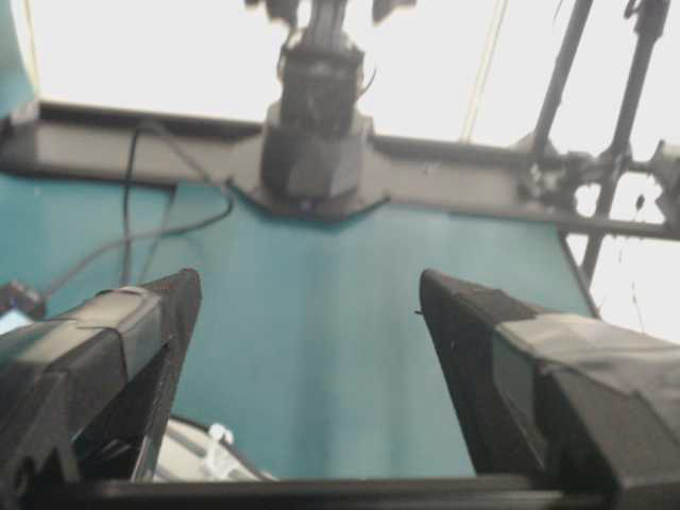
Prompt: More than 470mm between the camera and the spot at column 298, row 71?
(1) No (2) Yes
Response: 2

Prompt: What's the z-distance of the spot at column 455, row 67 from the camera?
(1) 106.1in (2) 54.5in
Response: 2

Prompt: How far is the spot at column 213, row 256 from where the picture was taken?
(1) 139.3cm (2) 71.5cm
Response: 2

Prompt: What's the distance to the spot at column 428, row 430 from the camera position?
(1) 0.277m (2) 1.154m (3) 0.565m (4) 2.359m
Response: 3

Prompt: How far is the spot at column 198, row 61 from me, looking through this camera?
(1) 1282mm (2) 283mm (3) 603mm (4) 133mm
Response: 1

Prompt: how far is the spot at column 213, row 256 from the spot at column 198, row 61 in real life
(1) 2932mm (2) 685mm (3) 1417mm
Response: 2

